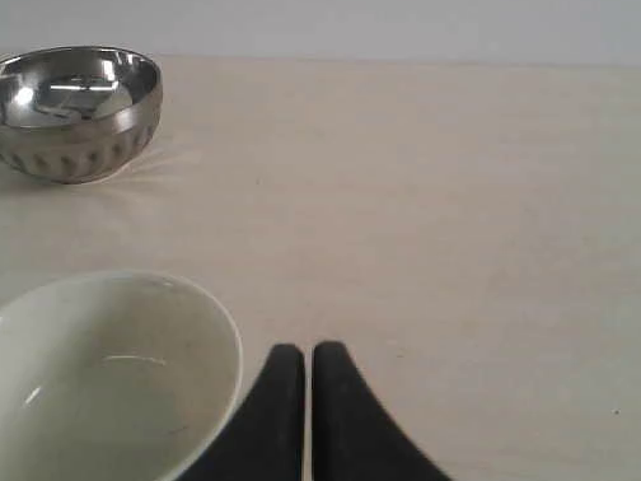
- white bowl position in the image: [75, 400]
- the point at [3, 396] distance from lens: 0.288 m
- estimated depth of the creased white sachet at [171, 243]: no creased white sachet in view
